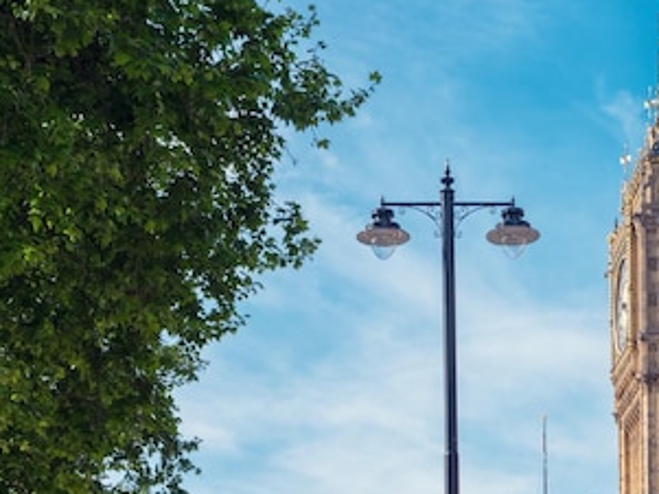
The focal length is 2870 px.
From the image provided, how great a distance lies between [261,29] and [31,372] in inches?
161

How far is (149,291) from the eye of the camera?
28.0m

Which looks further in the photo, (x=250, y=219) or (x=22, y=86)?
(x=250, y=219)

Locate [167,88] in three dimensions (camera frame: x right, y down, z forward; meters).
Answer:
(-1.49, -1.46, 26.50)

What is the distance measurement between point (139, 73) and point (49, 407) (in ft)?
16.4

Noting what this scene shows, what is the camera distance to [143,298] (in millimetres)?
28005

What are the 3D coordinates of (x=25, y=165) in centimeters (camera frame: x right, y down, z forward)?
(-262, -71, 2491)

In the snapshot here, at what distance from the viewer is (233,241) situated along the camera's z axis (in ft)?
96.7

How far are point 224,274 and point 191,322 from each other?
0.72 metres

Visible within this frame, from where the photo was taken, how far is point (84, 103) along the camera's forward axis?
2655 centimetres

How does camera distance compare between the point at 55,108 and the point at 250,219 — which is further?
the point at 250,219

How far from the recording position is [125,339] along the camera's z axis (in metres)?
29.2

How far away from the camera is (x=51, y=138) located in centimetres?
2483

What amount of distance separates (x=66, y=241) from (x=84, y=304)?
1000 millimetres

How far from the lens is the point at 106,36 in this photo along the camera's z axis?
26052 millimetres

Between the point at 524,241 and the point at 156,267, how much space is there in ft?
25.0

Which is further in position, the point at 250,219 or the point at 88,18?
the point at 250,219

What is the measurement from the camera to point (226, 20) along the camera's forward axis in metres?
27.4

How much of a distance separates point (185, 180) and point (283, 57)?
2062mm

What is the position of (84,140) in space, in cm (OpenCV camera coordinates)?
(-224, -97, 2639)

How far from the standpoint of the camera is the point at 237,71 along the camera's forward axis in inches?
1084
